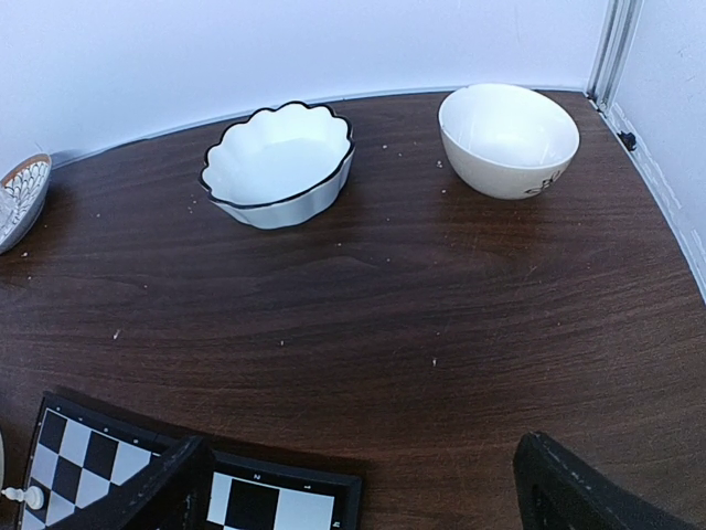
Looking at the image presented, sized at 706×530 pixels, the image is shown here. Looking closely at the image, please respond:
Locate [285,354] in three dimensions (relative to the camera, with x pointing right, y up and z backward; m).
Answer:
(-0.052, -0.065, -0.254)

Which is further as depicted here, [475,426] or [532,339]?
[532,339]

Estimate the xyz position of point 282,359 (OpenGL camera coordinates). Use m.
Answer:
(-0.053, -0.067, -0.253)

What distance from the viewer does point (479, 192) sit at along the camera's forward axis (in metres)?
0.314

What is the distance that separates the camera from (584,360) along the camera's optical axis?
0.223 metres

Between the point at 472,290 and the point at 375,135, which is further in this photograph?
the point at 375,135

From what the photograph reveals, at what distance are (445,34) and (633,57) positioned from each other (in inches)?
9.99

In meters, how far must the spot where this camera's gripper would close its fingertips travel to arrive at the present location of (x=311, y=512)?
0.127

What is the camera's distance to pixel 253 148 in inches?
13.93

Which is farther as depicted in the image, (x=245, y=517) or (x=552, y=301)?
(x=552, y=301)

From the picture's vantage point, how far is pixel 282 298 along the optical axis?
0.918 feet

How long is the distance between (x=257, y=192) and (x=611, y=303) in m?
0.319

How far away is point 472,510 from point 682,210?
1.258 ft

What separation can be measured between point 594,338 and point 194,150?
0.446 m

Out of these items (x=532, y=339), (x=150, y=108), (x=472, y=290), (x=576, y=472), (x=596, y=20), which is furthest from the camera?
(x=150, y=108)

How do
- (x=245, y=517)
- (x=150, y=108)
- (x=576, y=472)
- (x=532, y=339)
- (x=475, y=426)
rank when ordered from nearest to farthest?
1. (x=576, y=472)
2. (x=245, y=517)
3. (x=475, y=426)
4. (x=532, y=339)
5. (x=150, y=108)

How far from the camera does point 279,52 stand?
390 mm

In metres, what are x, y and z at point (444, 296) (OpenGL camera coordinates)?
(0.061, -0.024, -0.265)

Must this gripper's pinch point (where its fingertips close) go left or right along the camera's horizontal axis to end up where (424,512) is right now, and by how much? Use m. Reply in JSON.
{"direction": "right", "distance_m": 0.037}

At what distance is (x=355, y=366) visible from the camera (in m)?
0.244

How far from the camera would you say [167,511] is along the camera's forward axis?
0.229ft

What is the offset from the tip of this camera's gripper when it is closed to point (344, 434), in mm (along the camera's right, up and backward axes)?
(-10, -54, -128)

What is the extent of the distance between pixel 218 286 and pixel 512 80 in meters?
0.426

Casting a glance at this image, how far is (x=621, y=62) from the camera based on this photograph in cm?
36.0

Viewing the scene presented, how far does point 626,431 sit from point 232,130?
416 mm

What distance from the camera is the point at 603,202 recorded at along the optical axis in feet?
0.963

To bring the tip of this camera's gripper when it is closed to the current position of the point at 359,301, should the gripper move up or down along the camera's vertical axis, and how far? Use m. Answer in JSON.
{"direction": "up", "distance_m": 0.026}
